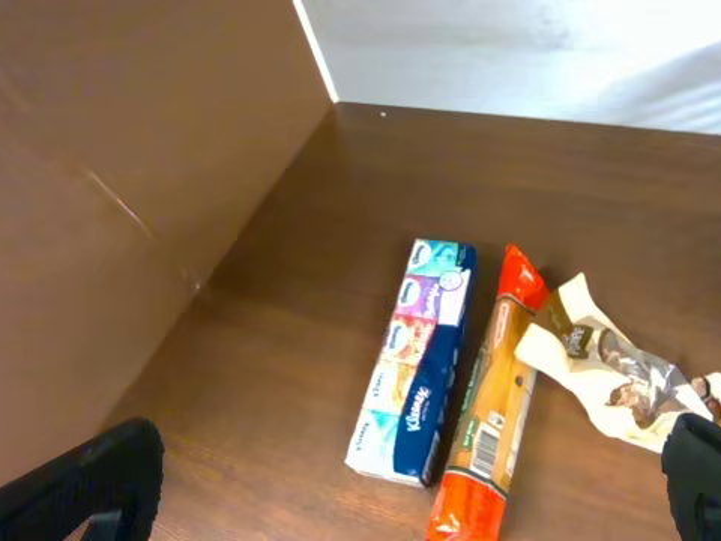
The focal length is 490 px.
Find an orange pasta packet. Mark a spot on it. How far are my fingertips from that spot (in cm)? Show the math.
Where the fingertips would meet: pixel (425, 443), depth ~ 9.5 cm
Orange pasta packet: pixel (470, 498), depth ~ 40.6 cm
Ahead = object depth - fingertip depth = 40.6 - 9.5 = 31.1 cm
Right of the fingertips ~ 3.4 cm
Down from the fingertips ~ 15.6 cm
Total distance = sqrt(ahead**2 + right**2 + down**2) = sqrt(31.1**2 + 3.4**2 + 15.6**2) = 35.0 cm
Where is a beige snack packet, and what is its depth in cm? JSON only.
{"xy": [634, 391], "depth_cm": 45.8}
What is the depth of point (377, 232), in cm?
68.3
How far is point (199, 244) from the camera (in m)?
0.667
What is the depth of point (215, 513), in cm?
49.7
